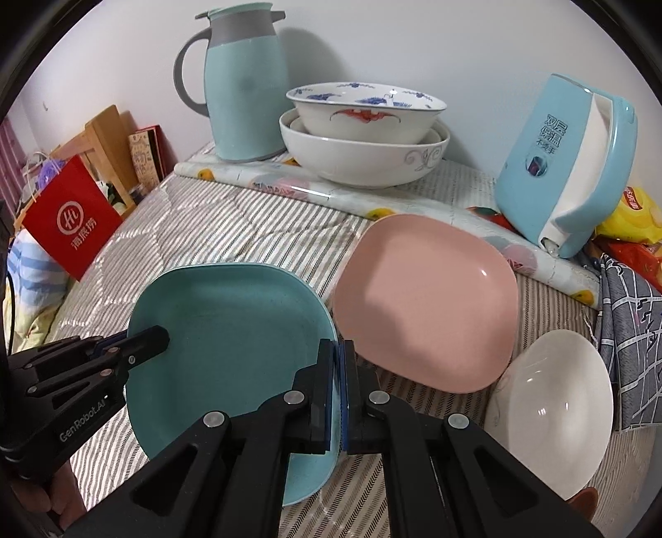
- Give me the range from the camera to pixel column 317, row 76.
- 0.296 m
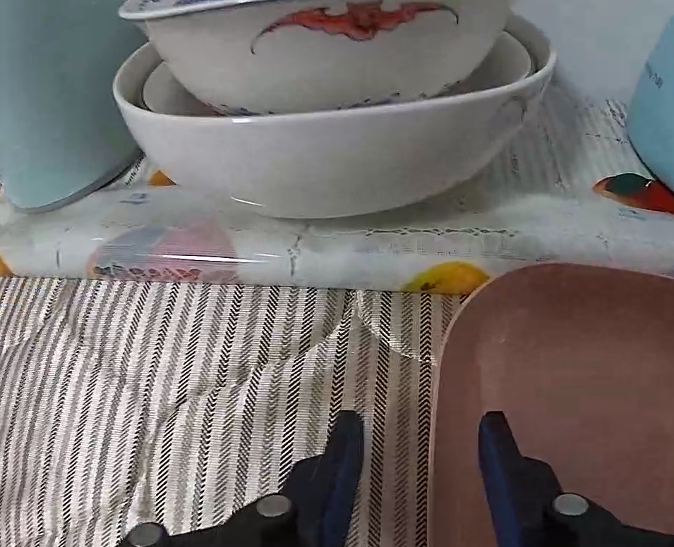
- Give me the range from the camera to pixel column 600, row 237.
- 0.151 m
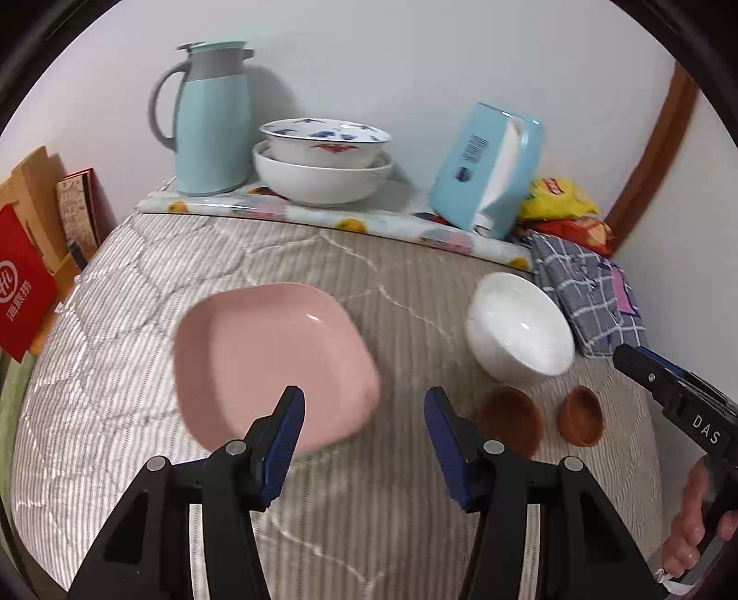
- Give me the range from the camera to pixel column 370, row 252.
- 0.335 m
